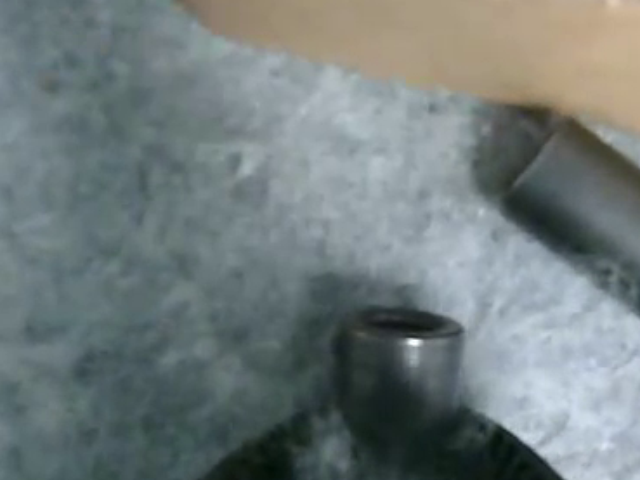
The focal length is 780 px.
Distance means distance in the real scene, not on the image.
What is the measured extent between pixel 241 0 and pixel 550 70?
4.4 cm

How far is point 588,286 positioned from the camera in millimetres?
117

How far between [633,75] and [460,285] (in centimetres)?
4.0

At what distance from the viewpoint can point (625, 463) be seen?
0.370ft

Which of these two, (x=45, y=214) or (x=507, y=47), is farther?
(x=45, y=214)

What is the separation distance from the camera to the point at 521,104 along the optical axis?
4.83 inches

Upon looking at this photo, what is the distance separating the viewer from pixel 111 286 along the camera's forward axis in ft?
0.419

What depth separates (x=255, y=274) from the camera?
12.5cm

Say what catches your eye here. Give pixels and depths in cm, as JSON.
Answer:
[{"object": "dark metal sleeve", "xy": [398, 363], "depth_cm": 10.0}]

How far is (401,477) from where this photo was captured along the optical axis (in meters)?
0.104

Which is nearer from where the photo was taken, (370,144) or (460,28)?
(460,28)

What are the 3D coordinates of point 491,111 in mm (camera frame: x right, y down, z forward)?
(27, -21, 125)

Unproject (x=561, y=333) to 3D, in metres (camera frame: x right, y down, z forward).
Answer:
(0.037, 0.014, 0.117)

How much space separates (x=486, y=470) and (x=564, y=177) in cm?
4.3

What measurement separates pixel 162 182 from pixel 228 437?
0.042 metres

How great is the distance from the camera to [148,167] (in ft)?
0.428

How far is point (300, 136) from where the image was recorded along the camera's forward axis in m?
0.128
